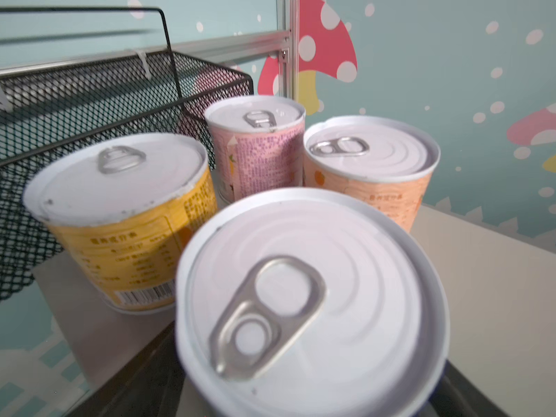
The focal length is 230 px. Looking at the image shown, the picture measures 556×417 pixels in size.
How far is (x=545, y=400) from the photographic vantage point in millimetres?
92

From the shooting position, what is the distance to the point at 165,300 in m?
0.124

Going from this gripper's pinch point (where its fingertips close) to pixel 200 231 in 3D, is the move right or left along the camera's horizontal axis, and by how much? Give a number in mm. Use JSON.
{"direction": "left", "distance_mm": 30}

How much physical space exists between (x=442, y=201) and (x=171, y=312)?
0.592m

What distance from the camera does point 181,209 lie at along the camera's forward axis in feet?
0.345

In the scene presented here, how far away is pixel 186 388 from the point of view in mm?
102

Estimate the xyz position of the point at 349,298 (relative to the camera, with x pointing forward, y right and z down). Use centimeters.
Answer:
(7.0, 2.2, 2.5)

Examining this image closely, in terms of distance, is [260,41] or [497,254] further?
[260,41]

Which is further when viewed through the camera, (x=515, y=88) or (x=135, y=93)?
(x=515, y=88)

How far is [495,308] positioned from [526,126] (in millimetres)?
440

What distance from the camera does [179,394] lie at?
9.3 cm

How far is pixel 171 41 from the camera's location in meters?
0.357

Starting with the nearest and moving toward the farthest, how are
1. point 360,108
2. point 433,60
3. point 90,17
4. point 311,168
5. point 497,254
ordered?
point 311,168
point 497,254
point 90,17
point 433,60
point 360,108

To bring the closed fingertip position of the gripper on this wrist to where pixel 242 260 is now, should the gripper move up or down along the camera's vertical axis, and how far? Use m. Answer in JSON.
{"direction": "up", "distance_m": 0.032}

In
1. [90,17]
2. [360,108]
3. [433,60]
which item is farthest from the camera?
[360,108]

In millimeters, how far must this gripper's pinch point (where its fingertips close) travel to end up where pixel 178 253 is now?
60

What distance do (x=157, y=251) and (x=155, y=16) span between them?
37.0 cm

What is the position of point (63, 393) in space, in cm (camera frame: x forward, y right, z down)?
(40.0, -34.3, 27.6)

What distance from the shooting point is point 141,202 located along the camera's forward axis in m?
0.096

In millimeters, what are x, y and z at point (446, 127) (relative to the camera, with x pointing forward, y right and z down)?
(444, 336, -150)

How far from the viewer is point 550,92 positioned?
34.1 cm

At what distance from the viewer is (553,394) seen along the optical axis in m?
0.093

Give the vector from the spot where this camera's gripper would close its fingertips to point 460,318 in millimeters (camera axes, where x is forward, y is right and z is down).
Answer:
(22, 91, 5)

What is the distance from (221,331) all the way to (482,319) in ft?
0.436

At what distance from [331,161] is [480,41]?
0.453 meters

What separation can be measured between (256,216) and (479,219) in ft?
1.995

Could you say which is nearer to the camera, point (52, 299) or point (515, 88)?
point (52, 299)
